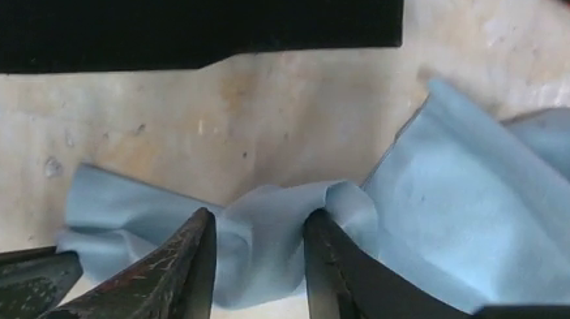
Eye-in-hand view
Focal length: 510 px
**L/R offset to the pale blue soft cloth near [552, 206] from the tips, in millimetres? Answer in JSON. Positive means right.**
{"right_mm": 77}

